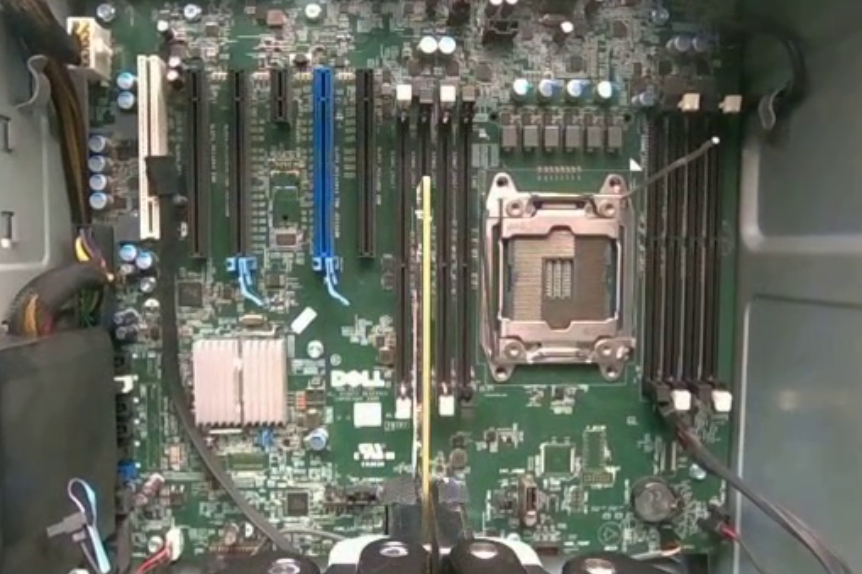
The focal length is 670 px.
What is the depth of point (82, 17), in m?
0.321
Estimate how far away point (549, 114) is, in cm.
32.8
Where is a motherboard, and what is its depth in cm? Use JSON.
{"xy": [397, 105], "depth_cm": 31.5}
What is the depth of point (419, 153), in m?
0.325
